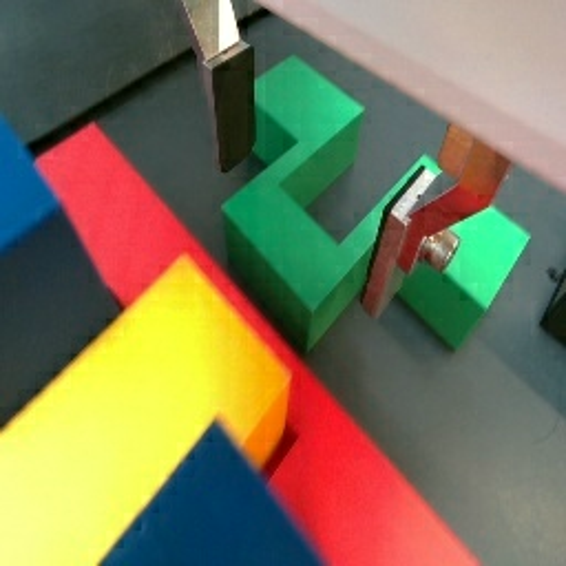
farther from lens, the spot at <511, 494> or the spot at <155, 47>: The spot at <155, 47>.
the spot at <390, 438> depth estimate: 0.150 metres.
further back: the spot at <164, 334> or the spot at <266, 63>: The spot at <266, 63>.
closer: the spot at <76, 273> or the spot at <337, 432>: The spot at <76, 273>.
